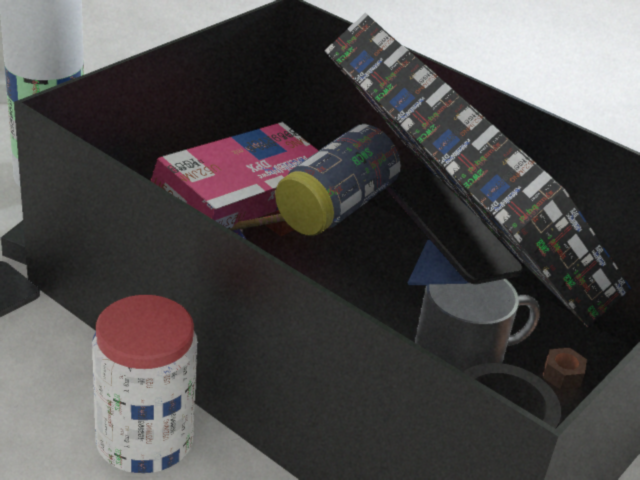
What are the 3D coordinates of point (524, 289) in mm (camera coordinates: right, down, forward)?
(233, 56, 1229)

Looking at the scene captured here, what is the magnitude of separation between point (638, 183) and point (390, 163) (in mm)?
255

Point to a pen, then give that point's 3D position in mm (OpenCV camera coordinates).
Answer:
[257,222], at (-66, -18, 1137)

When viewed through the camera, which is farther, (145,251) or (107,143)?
(107,143)

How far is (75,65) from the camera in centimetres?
121.3

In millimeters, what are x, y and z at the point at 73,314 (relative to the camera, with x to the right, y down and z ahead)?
(-256, 77, 1123)

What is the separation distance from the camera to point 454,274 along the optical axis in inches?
41.67

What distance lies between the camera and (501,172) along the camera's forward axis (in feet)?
2.785

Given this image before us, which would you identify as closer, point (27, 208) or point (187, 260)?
point (187, 260)

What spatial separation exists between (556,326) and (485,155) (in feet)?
1.245

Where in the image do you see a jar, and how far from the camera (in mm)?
(144, 383), 891 mm

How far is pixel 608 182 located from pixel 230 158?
0.397 meters

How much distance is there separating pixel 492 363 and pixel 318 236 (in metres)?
0.304

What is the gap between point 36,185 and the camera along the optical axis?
1065 mm

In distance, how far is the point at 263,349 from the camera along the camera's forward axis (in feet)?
3.049

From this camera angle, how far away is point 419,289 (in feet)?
3.971

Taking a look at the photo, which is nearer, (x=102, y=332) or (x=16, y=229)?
(x=102, y=332)

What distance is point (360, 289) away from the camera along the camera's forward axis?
47.24 inches

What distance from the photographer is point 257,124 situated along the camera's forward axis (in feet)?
4.429
